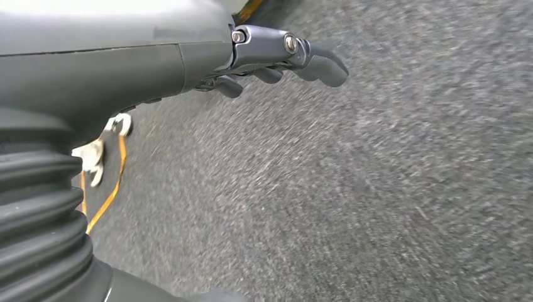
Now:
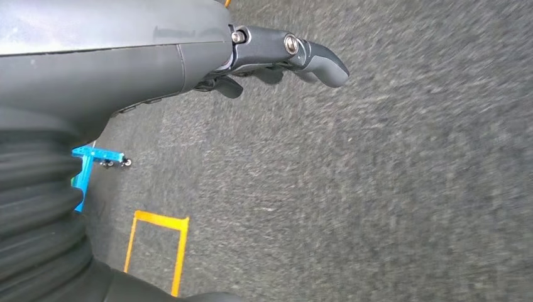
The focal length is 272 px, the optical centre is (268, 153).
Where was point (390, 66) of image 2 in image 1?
[363, 77]
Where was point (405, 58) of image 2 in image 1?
[378, 70]
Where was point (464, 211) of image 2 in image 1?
[432, 212]
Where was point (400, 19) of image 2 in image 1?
[373, 34]
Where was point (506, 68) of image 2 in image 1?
[465, 82]
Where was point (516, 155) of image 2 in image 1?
[475, 161]
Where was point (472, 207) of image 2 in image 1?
[439, 209]
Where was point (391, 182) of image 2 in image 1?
[365, 187]
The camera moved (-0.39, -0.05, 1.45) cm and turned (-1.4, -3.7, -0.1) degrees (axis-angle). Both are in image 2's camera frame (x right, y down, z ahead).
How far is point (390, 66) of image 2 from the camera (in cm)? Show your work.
Same point in image 1: (363, 77)
Lens distortion: small
With the camera's turn undone = (363, 77) rotated by (1.4, 3.7, 0.1) degrees = (384, 68)
Shift in x = 384 - 390 = -6 px, too small to triangulate
Estimated depth ≈ 49.5 cm
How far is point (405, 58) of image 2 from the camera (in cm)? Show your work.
Same point in image 1: (378, 70)
Lens distortion: small
With the camera's turn undone = (378, 70) rotated by (1.4, 3.7, 0.1) degrees = (400, 60)
Shift in x = 400 - 405 = -5 px, too small to triangulate
Estimated depth ≈ 47.7 cm
